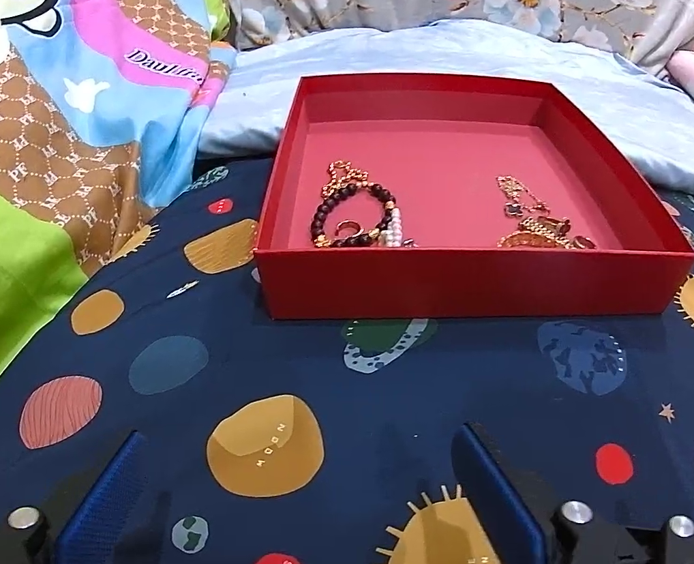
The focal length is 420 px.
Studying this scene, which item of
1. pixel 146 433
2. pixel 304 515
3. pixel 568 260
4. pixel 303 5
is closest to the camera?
pixel 304 515

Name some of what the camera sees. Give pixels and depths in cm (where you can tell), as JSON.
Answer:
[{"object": "dark bead bracelet", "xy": [343, 213]}, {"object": "navy planet-print cloth", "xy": [270, 373], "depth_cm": 18.4}, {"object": "shallow red box", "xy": [475, 284], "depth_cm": 19.2}]

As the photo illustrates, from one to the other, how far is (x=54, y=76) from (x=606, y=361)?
1.746 ft

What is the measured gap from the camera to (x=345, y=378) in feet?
0.591

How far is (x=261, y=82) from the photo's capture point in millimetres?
563

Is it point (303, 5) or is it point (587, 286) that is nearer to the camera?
point (587, 286)

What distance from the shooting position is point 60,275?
246mm

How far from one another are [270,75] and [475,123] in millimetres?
379

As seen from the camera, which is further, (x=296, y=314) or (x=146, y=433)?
(x=296, y=314)

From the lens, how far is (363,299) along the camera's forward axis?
0.201 metres

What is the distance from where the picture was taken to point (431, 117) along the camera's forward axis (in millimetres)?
375

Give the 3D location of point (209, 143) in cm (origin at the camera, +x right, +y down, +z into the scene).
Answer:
(-13.8, -14.5, 39.9)

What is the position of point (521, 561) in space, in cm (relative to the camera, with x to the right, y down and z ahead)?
(3.5, 5.2, 6.2)

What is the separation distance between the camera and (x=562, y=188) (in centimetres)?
29.9

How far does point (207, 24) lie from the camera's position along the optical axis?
1.965 feet

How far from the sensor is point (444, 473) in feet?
0.471

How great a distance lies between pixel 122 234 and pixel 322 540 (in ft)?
0.925

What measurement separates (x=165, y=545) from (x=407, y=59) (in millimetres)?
831
